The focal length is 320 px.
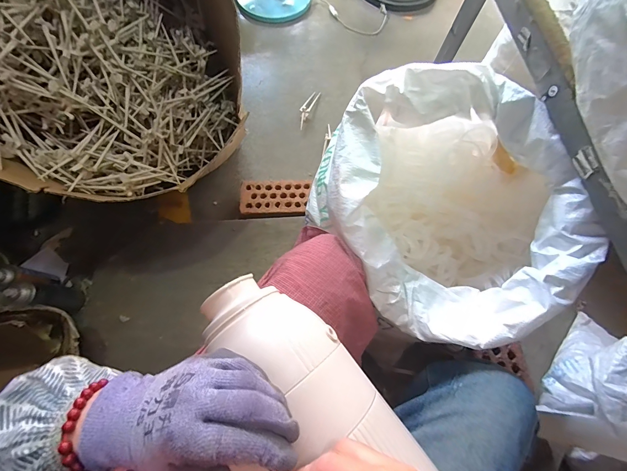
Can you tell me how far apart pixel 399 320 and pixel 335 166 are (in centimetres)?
23.8

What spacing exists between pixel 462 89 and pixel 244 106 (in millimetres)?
948

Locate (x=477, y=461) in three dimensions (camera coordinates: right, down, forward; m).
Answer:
(0.182, 0.251, 0.353)

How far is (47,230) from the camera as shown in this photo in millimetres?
1017

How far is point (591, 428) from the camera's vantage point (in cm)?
39.1

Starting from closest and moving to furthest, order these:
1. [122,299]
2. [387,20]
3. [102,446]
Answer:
1. [102,446]
2. [122,299]
3. [387,20]

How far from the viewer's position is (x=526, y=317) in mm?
404

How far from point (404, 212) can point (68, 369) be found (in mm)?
471

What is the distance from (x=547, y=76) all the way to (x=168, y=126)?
2.371 ft

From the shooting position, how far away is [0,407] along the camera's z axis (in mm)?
226

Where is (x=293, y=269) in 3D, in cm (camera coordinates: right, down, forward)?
(-2.6, 4.5, 42.4)

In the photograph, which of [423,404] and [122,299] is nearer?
[423,404]

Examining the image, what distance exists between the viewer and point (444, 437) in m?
0.38

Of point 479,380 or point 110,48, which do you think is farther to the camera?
point 110,48

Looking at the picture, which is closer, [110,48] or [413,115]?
[413,115]

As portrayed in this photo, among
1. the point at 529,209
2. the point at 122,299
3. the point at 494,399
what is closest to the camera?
the point at 494,399

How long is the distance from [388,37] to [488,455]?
1.56 meters

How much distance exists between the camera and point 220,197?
1075mm

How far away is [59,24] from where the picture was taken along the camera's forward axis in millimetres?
660

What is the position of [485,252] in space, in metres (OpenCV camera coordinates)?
(0.290, 0.028, 0.535)

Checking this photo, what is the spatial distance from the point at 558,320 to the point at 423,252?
32.32 inches

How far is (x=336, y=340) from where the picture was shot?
0.30 metres

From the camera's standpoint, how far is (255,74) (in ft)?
4.22
